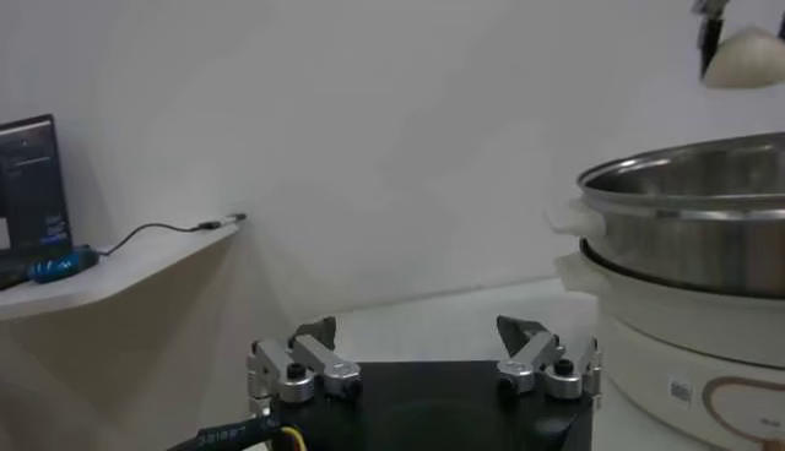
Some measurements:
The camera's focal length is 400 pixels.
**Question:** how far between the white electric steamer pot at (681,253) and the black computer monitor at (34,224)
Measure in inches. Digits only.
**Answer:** 36.7

